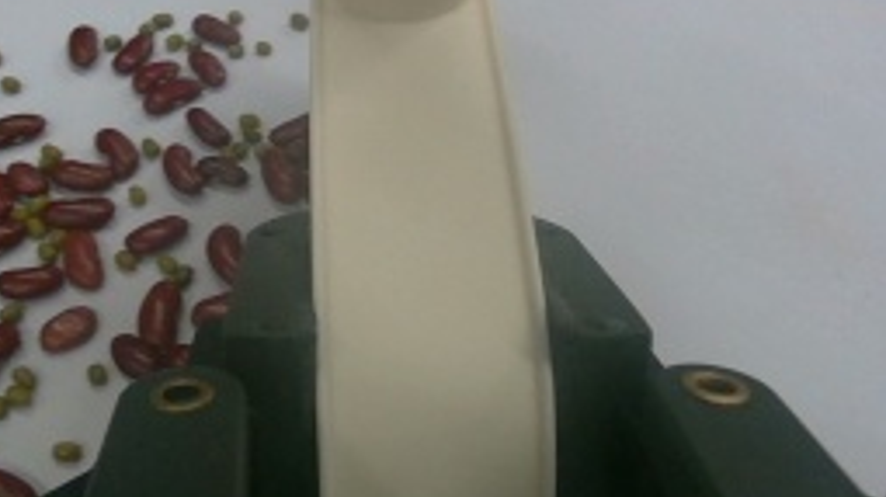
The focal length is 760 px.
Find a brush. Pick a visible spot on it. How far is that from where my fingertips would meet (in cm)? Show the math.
Where the fingertips would meet: pixel (409, 329), depth ≈ 11.2 cm
Brush: pixel (422, 217), depth ≈ 8.7 cm
Ahead = object depth − fingertip depth = 8.7 − 11.2 = -2.5 cm
Right of the fingertips ≈ -0.1 cm
Down from the fingertips ≈ -1.4 cm
Distance = √(ahead² + right² + down²) = √((-2.5)² + (-0.1)² + (-1.4)²) = 2.9 cm
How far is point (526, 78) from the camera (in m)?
0.230
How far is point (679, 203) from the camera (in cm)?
20.8
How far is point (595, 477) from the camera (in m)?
0.081
